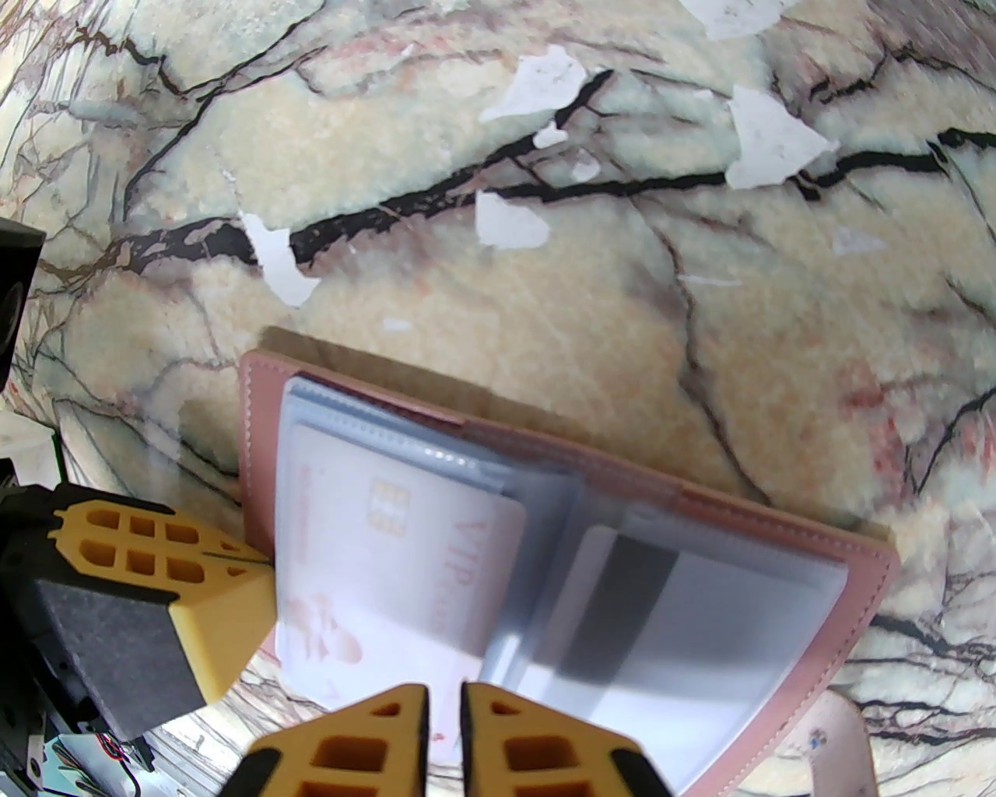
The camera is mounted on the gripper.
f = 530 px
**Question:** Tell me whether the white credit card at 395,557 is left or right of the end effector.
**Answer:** With respect to the fingers, the white credit card at 395,557 is located on the left.

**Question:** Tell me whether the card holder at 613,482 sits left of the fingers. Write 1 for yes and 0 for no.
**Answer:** 0

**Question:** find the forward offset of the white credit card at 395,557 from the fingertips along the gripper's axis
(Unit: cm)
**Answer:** Along where the gripper points, the separation between its tips and the white credit card at 395,557 is 2.3 centimetres.

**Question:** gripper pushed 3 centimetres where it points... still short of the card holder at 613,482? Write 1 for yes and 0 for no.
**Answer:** 0

